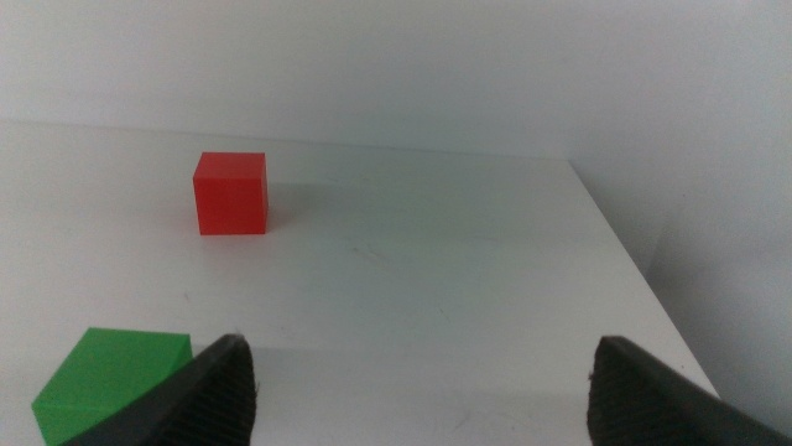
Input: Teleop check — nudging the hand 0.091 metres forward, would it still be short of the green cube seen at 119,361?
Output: yep
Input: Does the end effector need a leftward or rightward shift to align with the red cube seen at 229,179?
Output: left
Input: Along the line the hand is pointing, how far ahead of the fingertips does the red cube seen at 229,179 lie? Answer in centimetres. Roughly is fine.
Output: 31 centimetres
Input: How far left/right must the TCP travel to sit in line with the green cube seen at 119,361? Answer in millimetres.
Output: 138 millimetres left
